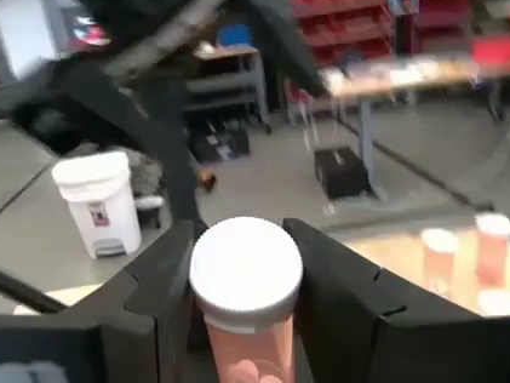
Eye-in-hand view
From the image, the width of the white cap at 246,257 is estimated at 2.5 cm.
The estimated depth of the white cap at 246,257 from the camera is 9.0 cm.
